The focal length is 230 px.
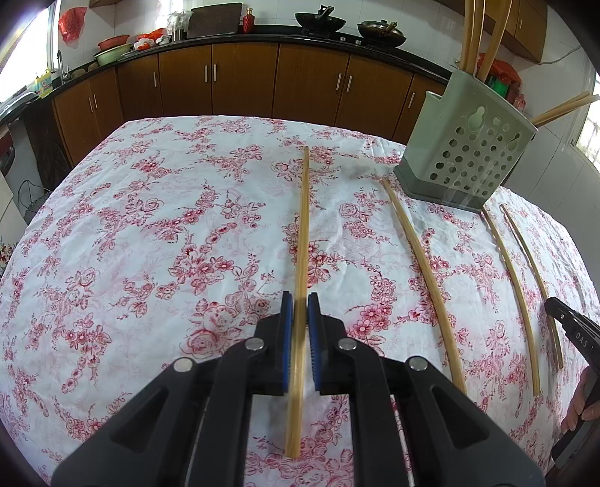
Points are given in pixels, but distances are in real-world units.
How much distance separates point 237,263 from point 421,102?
142.5cm

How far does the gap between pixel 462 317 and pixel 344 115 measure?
130.8 centimetres

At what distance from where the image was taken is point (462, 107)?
0.128 meters

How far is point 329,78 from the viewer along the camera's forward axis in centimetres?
99.0

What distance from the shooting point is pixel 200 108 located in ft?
3.730

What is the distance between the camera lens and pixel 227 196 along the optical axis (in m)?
0.177

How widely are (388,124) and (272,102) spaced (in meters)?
0.691

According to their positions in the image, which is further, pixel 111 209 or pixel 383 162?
pixel 383 162

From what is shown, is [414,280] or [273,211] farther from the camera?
[273,211]

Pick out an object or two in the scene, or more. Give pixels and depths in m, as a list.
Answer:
- long bamboo chopstick (303, 224): 0.164 m
- green perforated utensil holder (468, 157): 0.168 m
- floral tablecloth (150, 243): 0.138 m

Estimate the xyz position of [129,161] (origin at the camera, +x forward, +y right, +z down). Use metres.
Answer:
(0.198, -0.192, -0.095)

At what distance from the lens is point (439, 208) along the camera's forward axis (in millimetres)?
215

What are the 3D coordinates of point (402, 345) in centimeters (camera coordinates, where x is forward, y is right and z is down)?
(11.9, 6.2, 6.0)

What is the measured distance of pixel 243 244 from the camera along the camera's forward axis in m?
0.150

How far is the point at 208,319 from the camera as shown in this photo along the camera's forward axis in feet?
0.375

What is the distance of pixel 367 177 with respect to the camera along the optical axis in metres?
0.223

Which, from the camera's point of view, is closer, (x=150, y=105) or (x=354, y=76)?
(x=354, y=76)

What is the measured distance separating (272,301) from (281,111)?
4.305 ft
